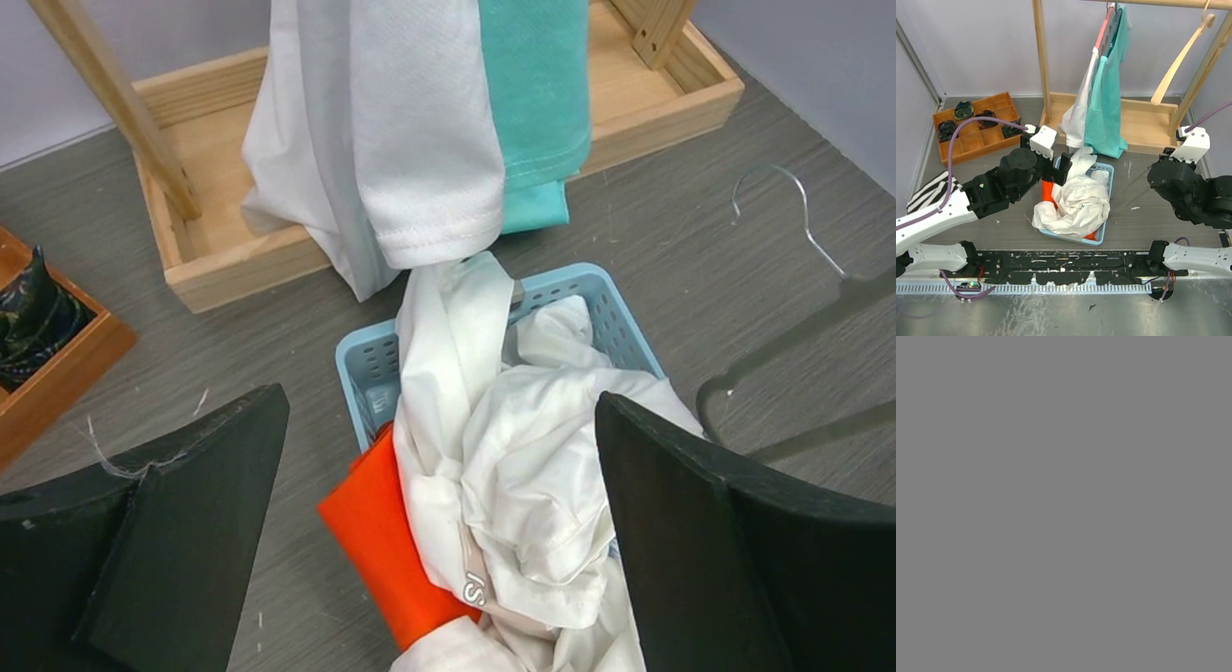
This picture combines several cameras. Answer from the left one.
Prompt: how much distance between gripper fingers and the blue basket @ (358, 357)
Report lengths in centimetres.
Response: About 25.4 centimetres straight-line.

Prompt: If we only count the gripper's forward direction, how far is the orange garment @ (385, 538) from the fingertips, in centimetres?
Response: About 2.6 centimetres.

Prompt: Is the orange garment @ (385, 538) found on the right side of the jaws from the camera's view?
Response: no

